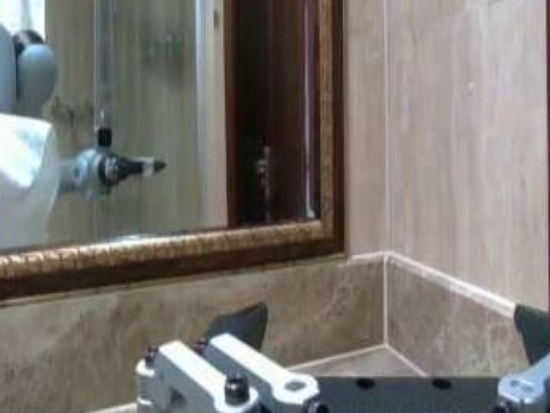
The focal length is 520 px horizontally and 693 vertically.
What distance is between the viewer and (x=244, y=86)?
5.809 feet

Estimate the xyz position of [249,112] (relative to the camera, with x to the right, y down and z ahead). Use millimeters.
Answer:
(-77, -245, 1802)

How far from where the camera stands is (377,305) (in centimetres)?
83.0

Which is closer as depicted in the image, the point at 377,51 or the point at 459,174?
the point at 459,174

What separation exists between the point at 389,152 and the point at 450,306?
0.235 metres

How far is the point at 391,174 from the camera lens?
2.686 feet

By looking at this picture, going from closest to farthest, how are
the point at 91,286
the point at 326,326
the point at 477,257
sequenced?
the point at 477,257
the point at 91,286
the point at 326,326

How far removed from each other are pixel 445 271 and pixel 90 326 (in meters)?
0.463

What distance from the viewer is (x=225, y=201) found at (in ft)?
5.998

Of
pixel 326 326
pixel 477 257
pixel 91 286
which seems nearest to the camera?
pixel 477 257

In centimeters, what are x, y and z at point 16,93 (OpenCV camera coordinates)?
(-61.4, -21.1, 136.6)

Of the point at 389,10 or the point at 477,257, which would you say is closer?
the point at 477,257

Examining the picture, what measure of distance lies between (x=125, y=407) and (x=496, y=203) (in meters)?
0.509

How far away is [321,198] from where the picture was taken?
2.574ft

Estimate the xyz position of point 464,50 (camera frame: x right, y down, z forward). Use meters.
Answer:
(0.245, -0.151, 0.627)

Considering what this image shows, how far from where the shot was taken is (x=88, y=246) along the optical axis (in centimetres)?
69.7

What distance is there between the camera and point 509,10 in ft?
1.796

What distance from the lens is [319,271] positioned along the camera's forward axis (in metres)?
0.803

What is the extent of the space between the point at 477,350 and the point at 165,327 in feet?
1.345

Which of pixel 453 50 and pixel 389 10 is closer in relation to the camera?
pixel 453 50

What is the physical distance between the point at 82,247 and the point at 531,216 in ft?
1.771

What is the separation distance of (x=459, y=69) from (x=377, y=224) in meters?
0.262

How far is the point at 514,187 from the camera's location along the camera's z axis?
550 millimetres
